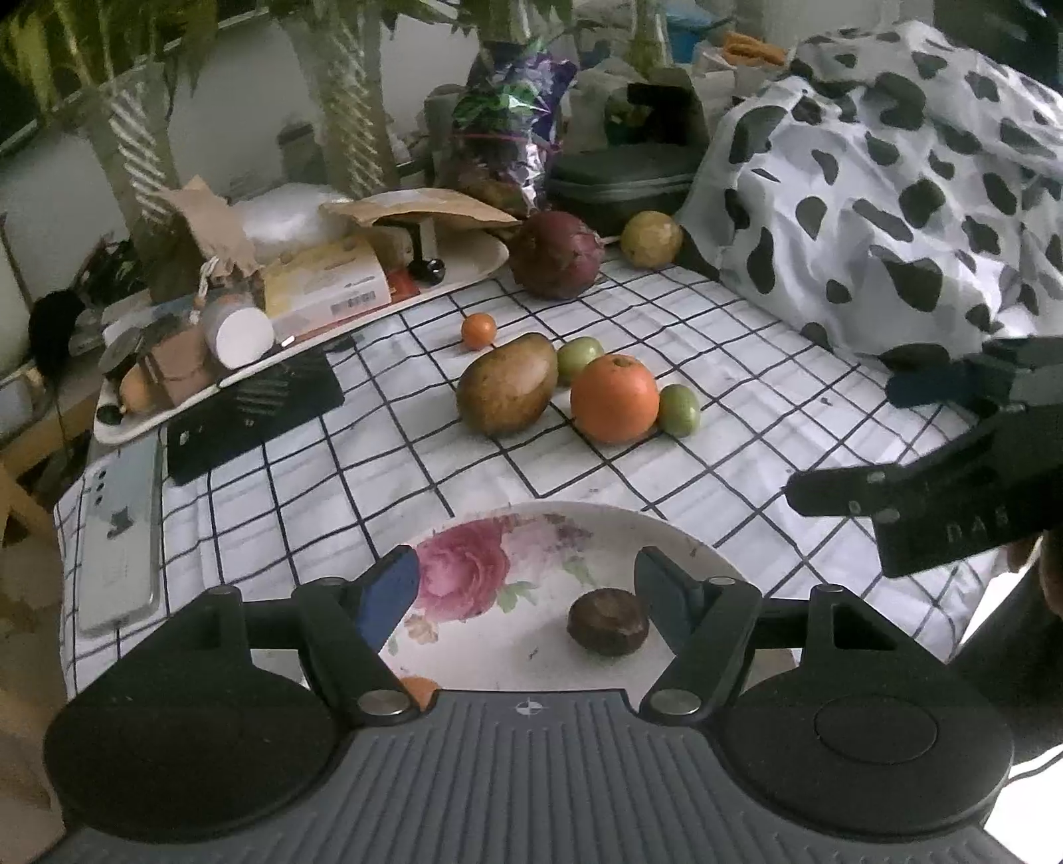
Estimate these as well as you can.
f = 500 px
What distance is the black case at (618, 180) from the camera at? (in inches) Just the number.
16.7
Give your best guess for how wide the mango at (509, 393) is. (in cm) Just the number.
6.8
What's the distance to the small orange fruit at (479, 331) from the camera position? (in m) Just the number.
0.359
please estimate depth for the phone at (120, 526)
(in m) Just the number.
0.256
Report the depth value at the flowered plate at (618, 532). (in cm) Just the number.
22.5
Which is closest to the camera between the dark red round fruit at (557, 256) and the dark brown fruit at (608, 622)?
dark brown fruit
